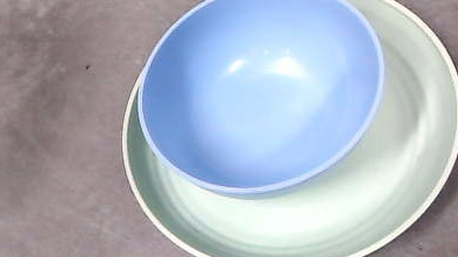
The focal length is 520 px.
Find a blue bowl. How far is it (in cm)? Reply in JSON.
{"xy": [261, 86], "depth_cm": 35.5}
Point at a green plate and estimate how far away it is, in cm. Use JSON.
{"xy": [396, 207], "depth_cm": 29.0}
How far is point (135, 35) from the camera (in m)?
0.408
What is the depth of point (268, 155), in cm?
33.6
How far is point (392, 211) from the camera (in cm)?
29.1
